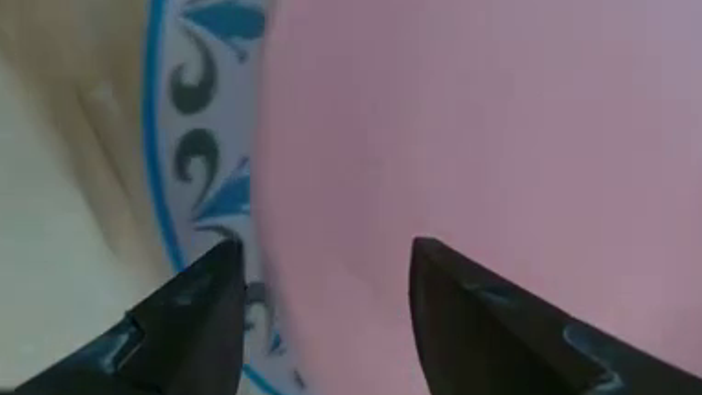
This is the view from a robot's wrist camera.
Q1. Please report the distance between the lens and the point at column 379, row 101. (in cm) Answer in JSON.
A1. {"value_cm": 13.9}

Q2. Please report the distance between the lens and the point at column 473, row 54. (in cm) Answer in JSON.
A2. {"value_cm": 14.6}

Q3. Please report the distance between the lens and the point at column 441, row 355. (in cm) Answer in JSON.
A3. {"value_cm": 10.2}

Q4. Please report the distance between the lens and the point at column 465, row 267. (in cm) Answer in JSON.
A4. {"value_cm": 9.3}

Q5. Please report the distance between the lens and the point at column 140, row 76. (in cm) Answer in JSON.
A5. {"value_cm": 11.8}

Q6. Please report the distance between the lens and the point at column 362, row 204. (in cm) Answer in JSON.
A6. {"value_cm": 14.7}

